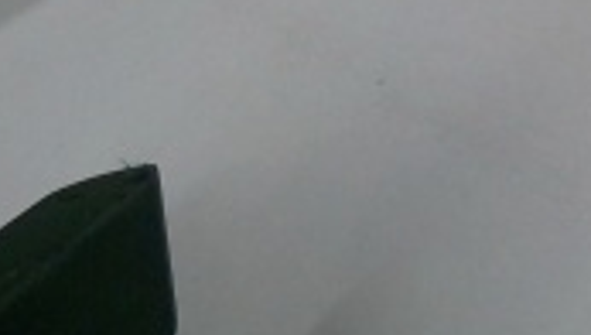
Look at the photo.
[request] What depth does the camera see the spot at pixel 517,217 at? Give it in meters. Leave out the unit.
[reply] 0.128
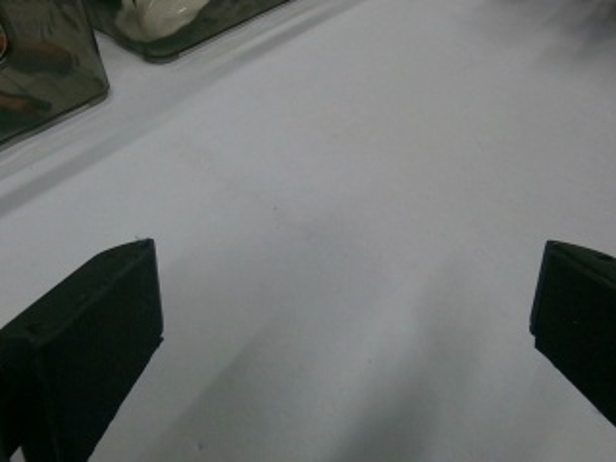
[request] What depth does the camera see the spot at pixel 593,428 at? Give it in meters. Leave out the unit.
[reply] 0.117
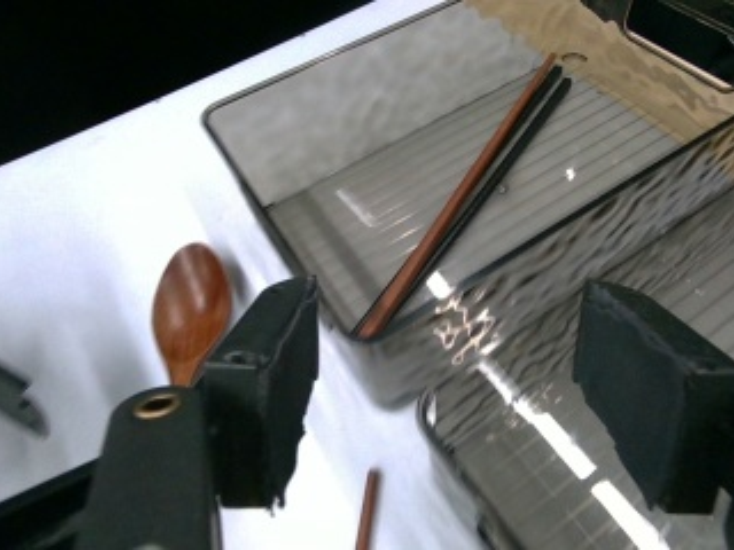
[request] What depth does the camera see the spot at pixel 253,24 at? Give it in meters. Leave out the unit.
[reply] 0.428
